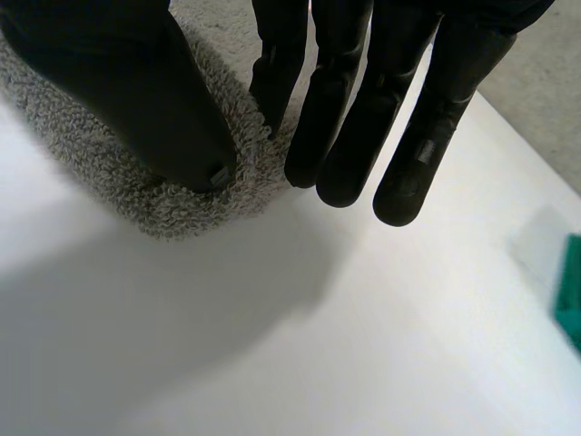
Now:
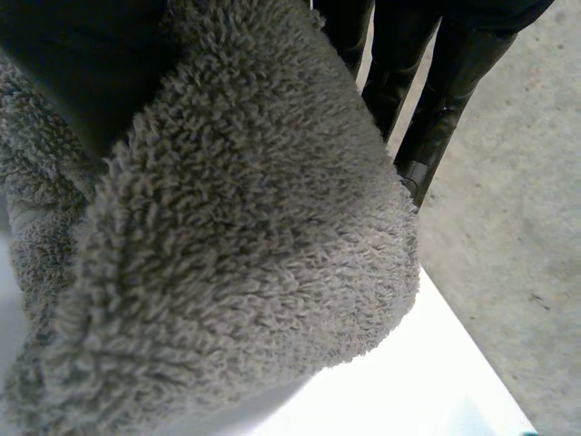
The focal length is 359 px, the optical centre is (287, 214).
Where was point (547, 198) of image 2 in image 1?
out of view
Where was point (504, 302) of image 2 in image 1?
out of view
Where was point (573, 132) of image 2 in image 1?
out of view
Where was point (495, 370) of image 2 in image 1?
[578, 193]
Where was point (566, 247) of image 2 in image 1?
out of view
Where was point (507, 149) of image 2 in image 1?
out of view
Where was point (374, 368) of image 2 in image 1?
[470, 184]
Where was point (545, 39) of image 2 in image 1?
out of view
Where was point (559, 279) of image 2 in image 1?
out of view
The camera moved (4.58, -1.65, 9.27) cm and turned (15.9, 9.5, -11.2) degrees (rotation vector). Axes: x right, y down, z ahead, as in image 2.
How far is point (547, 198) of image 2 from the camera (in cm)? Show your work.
In image 1: out of view, so can't triangulate
Depth by eye ≈ 49.5 cm
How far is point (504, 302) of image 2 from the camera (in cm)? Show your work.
In image 1: out of view, so can't triangulate
Depth by eye ≈ 52.2 cm
